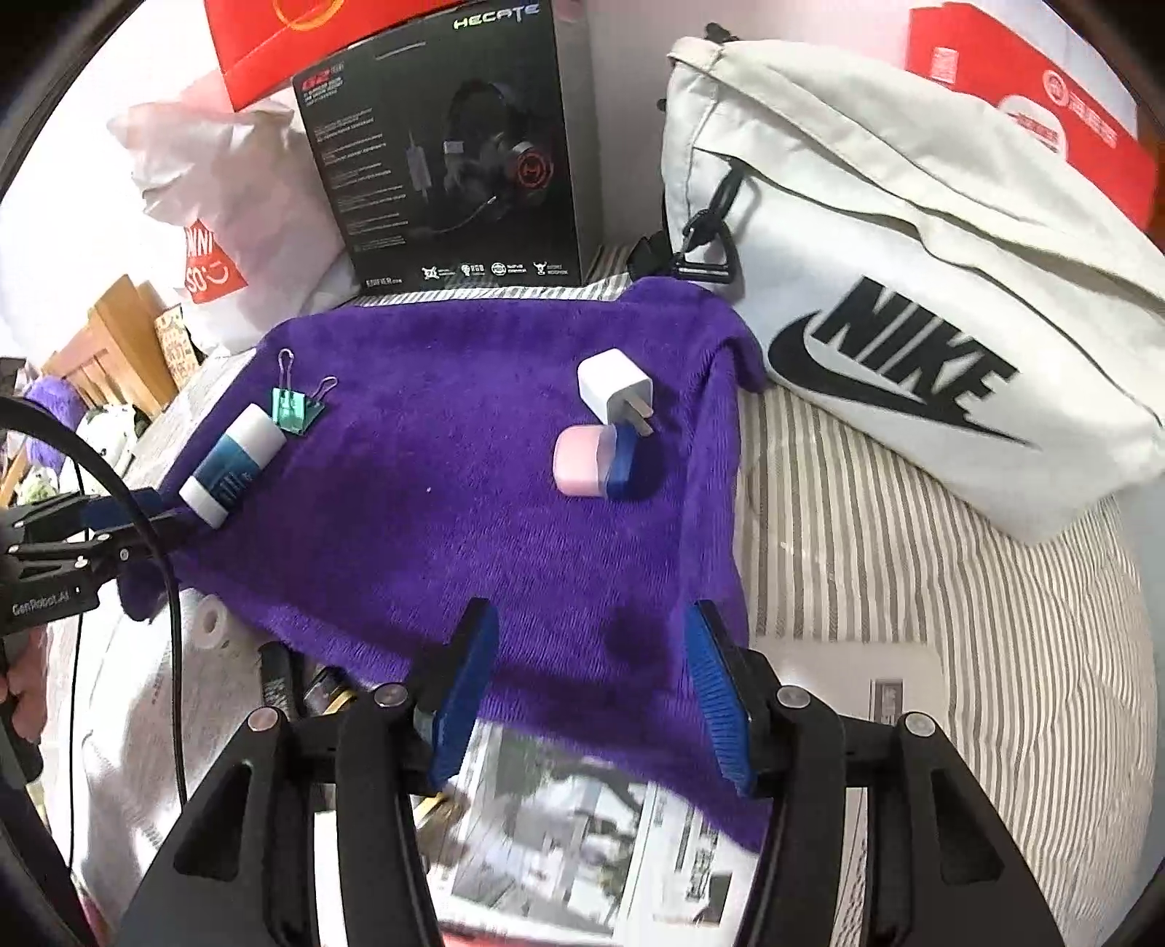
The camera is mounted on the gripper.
Q: Where, left or right, would the bag located at (936, 280) be in a left-right mirrored copy of the picture?
A: Left.
Q: To find the bag located at (936, 280) in a copy of this photo flipped top-to-bottom, should you look on the right or left?
A: Right.
